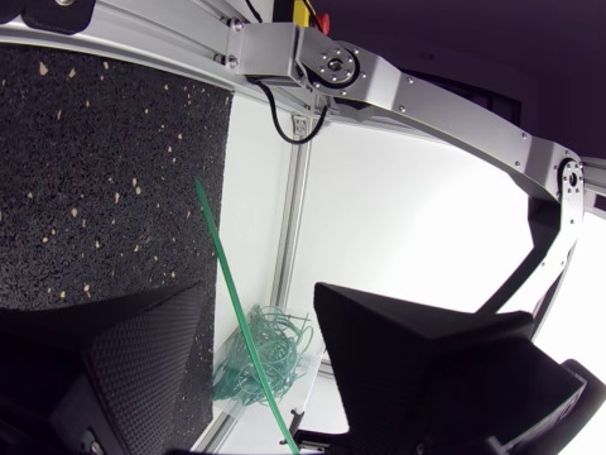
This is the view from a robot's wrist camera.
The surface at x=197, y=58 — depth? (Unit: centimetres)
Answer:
18.6 cm
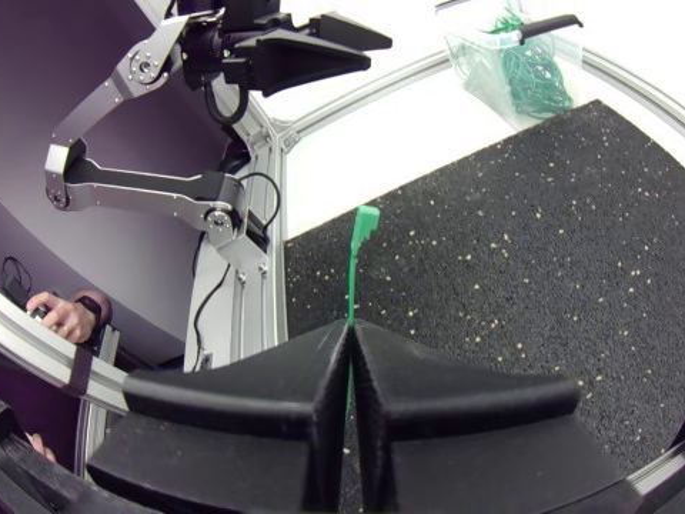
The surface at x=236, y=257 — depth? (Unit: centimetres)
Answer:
46.1 cm
